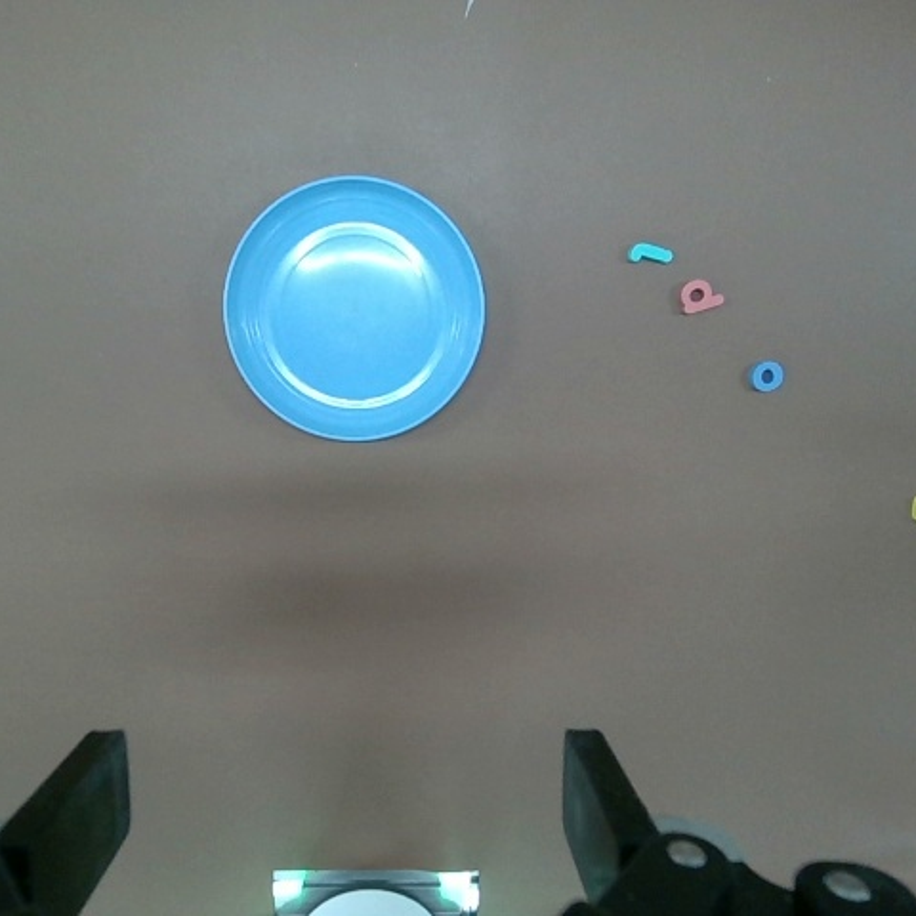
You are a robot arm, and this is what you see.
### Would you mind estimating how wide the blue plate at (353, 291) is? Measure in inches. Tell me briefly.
About 7.8in across.

